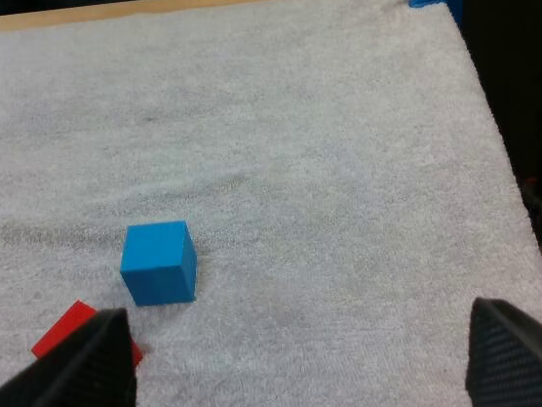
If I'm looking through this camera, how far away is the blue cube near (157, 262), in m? 0.370 m
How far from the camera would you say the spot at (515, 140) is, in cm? 121.9 cm
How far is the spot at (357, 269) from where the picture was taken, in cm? 39.6 cm
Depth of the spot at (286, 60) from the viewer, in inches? 22.9 in
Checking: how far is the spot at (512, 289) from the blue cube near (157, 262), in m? 0.222 m
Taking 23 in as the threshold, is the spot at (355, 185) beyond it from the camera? No
